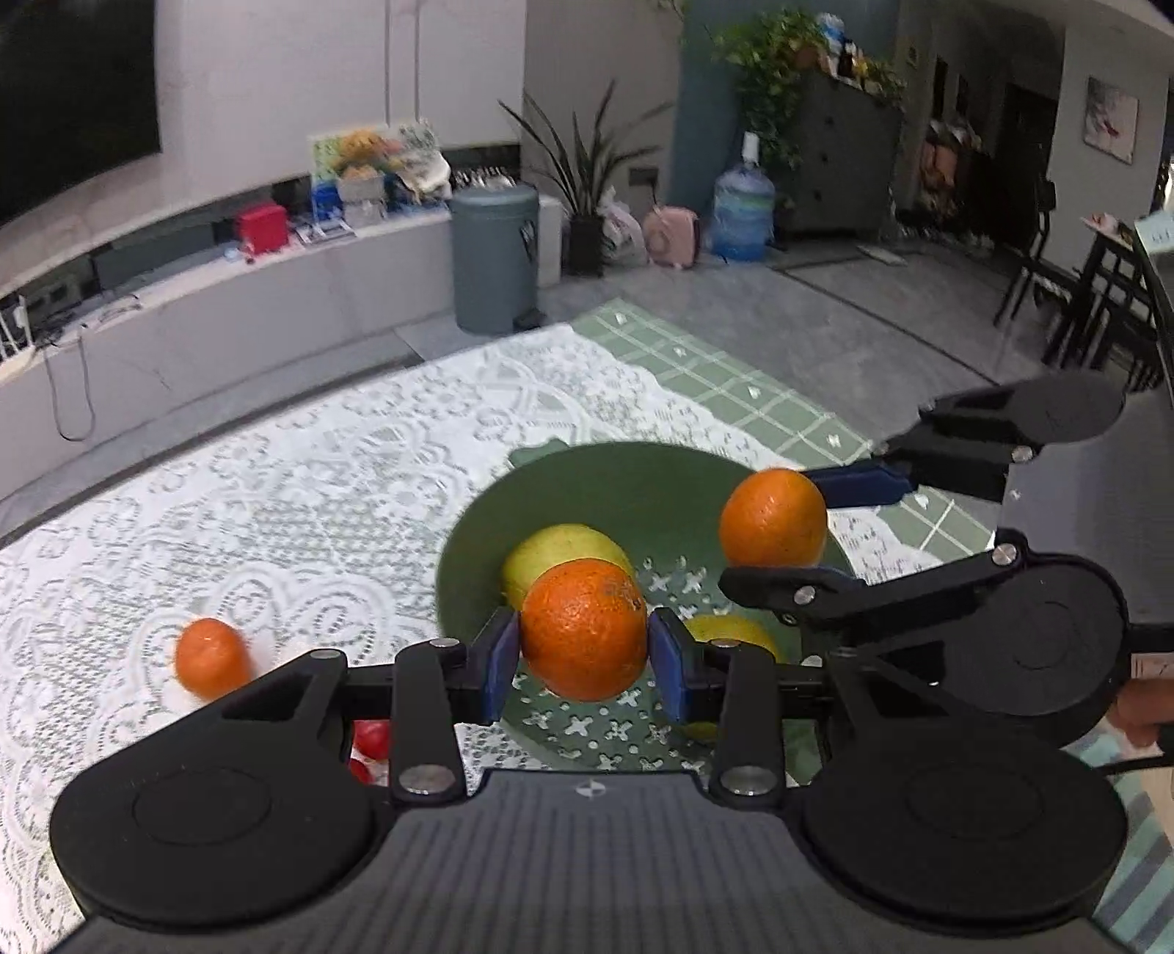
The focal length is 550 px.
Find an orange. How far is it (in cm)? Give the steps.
Location: (585, 621)
Opposite edges: (583, 558), (583, 701)
Span in pixels = 701 − 558 = 143 px
True span ≈ 4.0 cm
Distance = focal length × true span ÷ span in pixels = 550 × 4.0 ÷ 143 = 15.4 cm
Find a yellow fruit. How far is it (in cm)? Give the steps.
Location: (556, 544)
Opposite edges: (502, 577), (618, 546)
Span in pixels = √((618 − 502)² + (577 − 546)²) = 120 px
True span ≈ 6.2 cm
Distance = focal length × true span ÷ span in pixels = 550 × 6.2 ÷ 120 = 28.4 cm
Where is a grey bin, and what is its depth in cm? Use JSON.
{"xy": [495, 223], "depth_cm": 129.5}
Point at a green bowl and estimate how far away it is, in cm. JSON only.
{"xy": [658, 498], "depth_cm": 32.2}
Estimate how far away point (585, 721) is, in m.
0.267
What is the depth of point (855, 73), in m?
2.183
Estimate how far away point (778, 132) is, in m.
2.028
